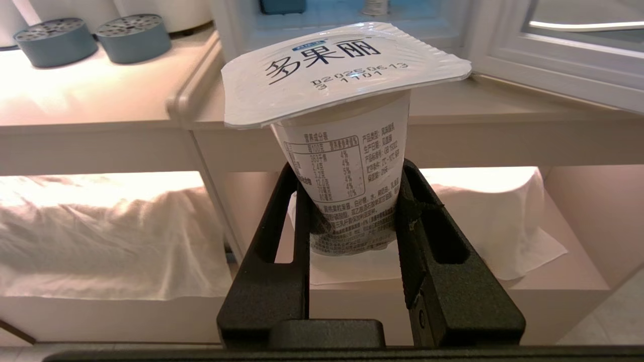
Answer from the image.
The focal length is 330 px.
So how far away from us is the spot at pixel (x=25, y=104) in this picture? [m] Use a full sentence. The spot at pixel (x=25, y=104) lies at roughly 0.504 m from the camera.
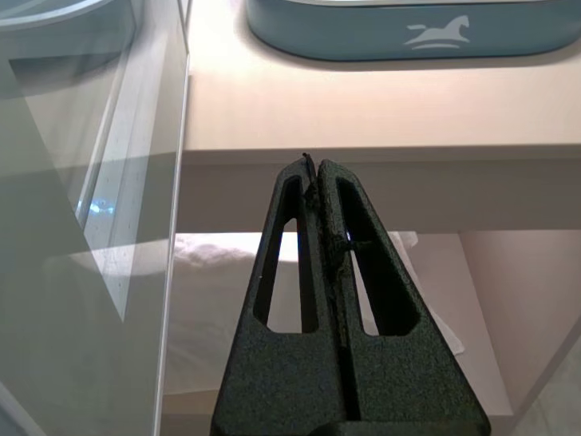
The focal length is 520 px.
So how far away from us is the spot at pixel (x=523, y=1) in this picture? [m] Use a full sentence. The spot at pixel (x=523, y=1) lies at roughly 0.436 m from the camera.
